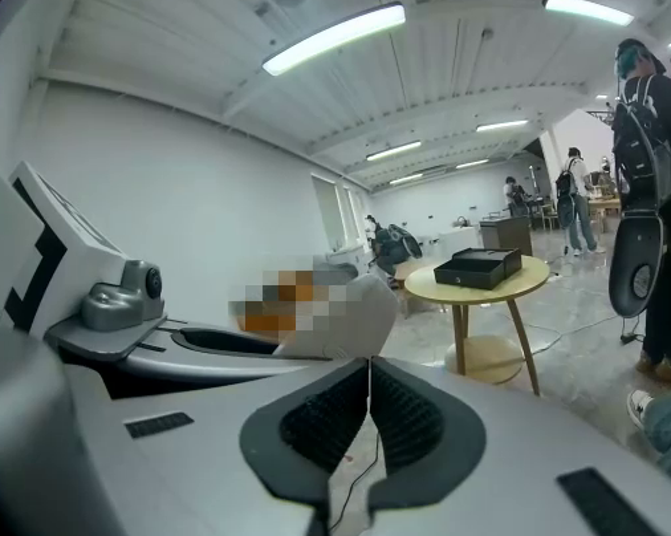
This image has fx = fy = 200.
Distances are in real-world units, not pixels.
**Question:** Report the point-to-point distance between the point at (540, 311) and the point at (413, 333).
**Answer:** About 125 centimetres

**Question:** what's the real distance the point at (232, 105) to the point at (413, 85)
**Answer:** About 248 centimetres

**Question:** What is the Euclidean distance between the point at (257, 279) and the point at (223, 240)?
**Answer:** About 64 centimetres

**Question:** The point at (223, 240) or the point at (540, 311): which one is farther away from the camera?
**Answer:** The point at (223, 240)

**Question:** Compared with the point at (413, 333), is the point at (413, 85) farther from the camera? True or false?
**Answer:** True

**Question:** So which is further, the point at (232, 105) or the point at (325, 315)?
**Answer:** The point at (232, 105)

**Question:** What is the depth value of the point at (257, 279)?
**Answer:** About 256 centimetres

